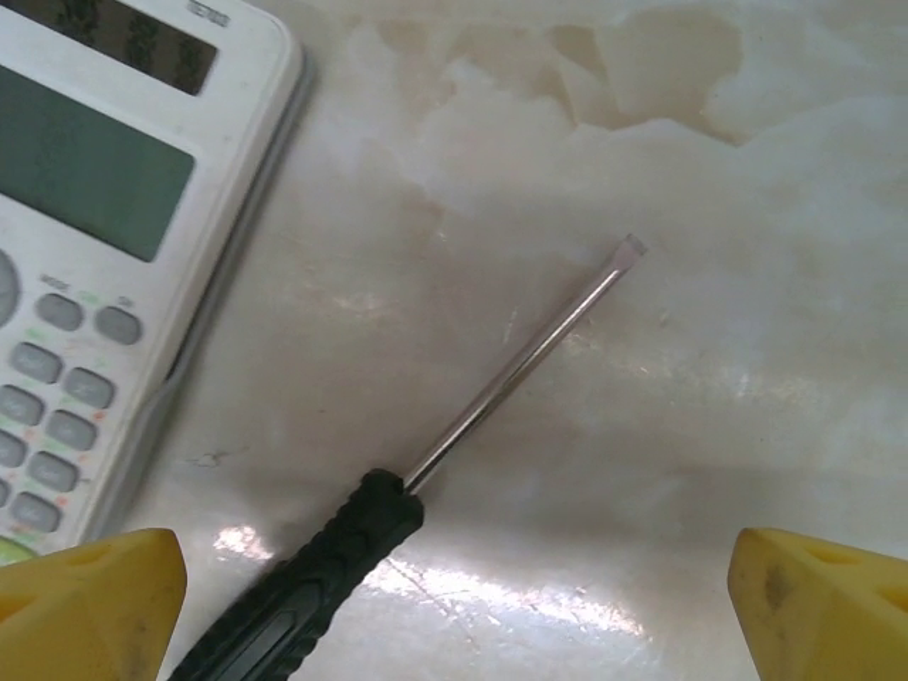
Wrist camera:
Which way the screwdriver at (305, 575) moves to reach the calculator at (100, 284), left or right in the image: left.
The calculator at (100, 284) is the target; the vertical direction the screwdriver at (305, 575) needs to travel in the image is up.
